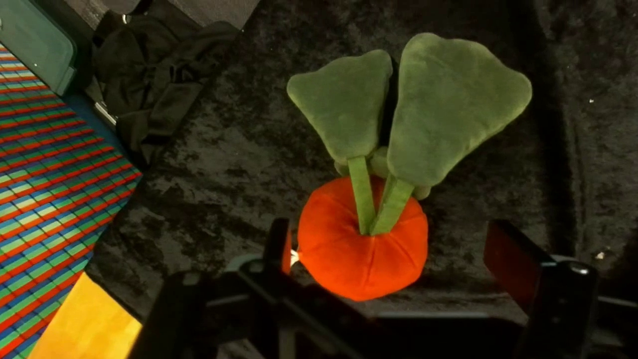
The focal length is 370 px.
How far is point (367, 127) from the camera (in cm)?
19.0
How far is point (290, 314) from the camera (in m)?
0.089
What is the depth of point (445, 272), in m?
0.266
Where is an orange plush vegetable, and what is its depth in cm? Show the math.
Position in the image: (364, 259)
Edge pixels: (299, 222), (424, 262)
Size in the image = √((424 − 299)² + (262 − 222)²) = 131 px
True size ≈ 7.4 cm
Depth = focal length × true size / size in the image = 370 × 7.4 / 131 = 20.9 cm
